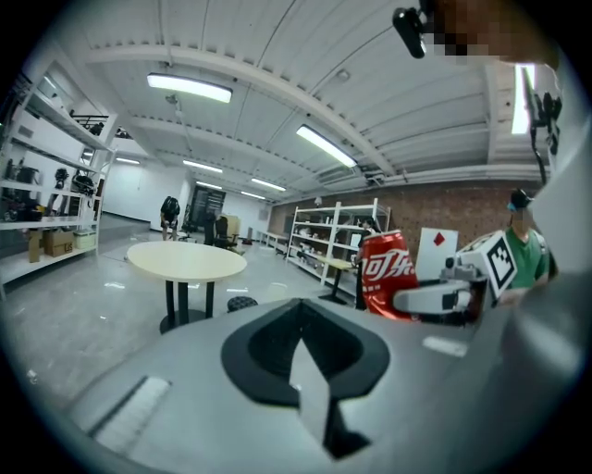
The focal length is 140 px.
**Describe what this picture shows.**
A fisheye view of a large workshop-like room with a round table, white shelves and a few people, with a gripper holding a dented red can on the right.

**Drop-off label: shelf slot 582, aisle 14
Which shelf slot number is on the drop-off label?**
The shelf slot number is 582.

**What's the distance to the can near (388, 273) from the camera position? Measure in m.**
0.14

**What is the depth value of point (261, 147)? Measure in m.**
2.86

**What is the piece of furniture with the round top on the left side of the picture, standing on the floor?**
A round, pale table

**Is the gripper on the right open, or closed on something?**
It is closed on a red can.

